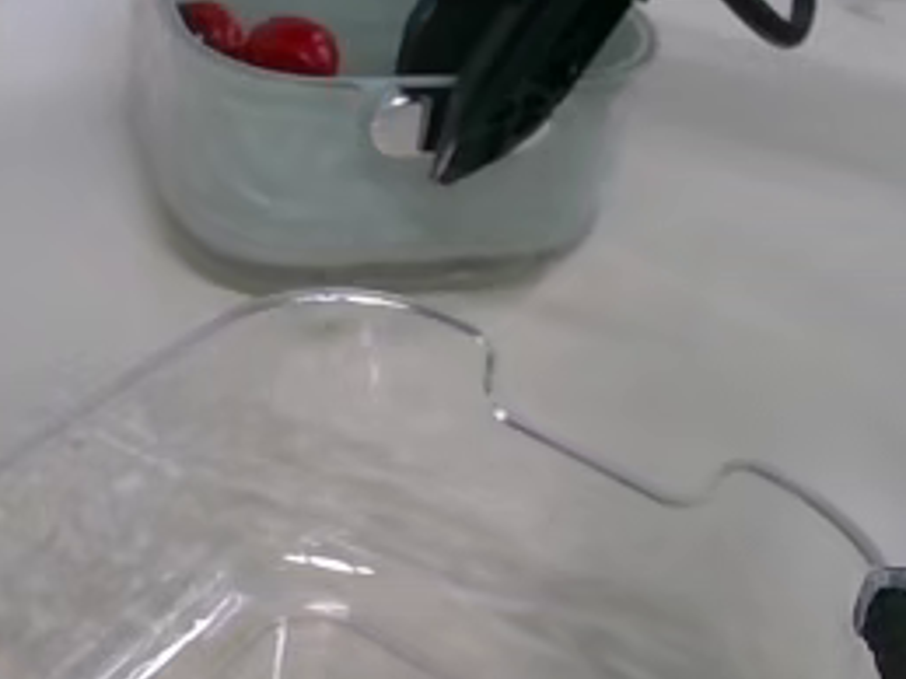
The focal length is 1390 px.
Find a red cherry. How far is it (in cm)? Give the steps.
Pixel: (288, 40)
Edge pixels: (248, 37), (338, 52)
Apparent span = sqrt((338 - 248)^2 + (52 - 37)^2) = 91 px
Real span: about 3.0 cm
Distance = focal length * real span / apparent span = 1390 * 3.0 / 91 = 45.8 cm
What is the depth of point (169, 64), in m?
0.388
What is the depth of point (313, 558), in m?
0.338
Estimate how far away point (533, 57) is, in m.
0.353
